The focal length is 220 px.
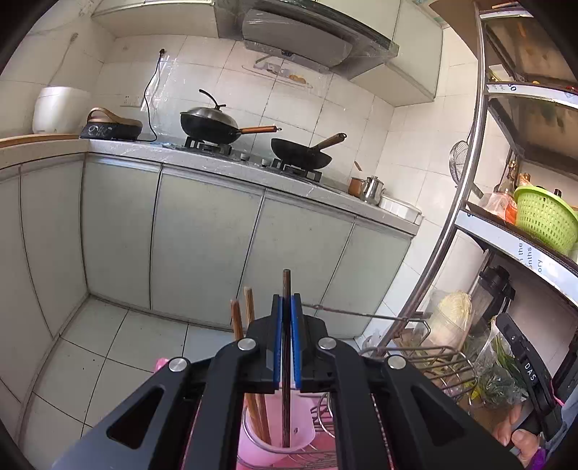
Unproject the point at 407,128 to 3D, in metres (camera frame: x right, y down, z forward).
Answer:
(0.770, -0.748, 1.135)

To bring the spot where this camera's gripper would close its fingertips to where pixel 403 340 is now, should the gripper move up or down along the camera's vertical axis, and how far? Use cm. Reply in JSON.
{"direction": "down", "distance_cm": 23.2}

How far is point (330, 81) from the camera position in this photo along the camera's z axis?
112.9 cm

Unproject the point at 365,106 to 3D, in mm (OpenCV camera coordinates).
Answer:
(533, -940, 1231)

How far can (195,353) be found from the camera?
83.4 cm

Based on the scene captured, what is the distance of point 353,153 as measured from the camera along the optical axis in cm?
134.9

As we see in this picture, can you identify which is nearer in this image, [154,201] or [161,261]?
[154,201]

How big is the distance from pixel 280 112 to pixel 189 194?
2.679 ft

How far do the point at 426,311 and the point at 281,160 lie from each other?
89.8 centimetres

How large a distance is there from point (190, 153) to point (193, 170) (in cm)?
6.3

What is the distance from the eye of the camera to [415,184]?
1.048m

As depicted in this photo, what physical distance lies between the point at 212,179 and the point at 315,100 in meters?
0.913

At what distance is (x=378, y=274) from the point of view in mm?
1053

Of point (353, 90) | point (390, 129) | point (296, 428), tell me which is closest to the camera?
point (296, 428)

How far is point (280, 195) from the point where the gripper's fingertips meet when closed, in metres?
0.708

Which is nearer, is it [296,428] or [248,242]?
[296,428]

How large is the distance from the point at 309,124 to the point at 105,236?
1256mm

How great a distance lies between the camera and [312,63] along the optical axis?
1.038 metres

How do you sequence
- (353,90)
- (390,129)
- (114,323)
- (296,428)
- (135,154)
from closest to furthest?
(296,428) → (135,154) → (114,323) → (353,90) → (390,129)

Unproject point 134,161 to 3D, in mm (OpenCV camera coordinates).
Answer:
(-556, -305, 629)

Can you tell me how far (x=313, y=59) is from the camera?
100.2 centimetres

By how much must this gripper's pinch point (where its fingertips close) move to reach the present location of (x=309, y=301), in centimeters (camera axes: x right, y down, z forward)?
(10.4, 23.0, 90.0)

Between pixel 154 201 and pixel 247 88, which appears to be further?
pixel 247 88

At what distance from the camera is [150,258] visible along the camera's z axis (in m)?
0.789

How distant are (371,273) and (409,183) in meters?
0.567

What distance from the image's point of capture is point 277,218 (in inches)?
32.98

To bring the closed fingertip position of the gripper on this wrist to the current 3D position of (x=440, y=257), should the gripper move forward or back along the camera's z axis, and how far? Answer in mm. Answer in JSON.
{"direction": "forward", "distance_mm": 334}
